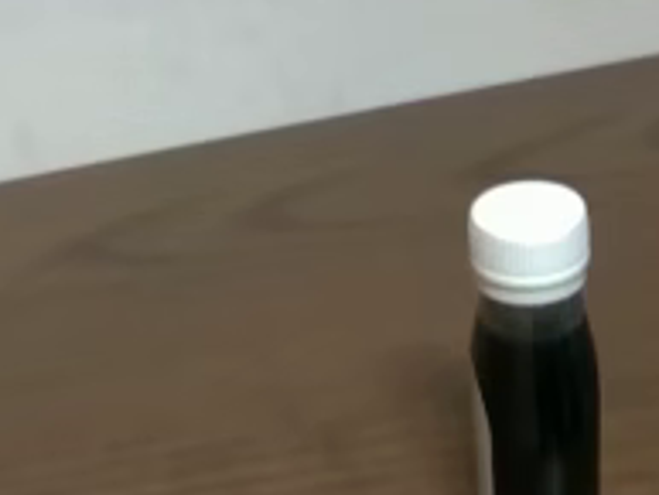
Question: Between point x=196, y=431 and point x=397, y=35, which is at greater depth?
Answer: That would be point x=397, y=35.

Question: I want to know how far point x=455, y=373 is from the camera. In centimeters, please.
Answer: Roughly 41.0 cm.

Question: If you stretched a string from point x=196, y=431 straight to point x=404, y=414, how long would it be? In centimeters, please.
Answer: Around 7.6 cm.

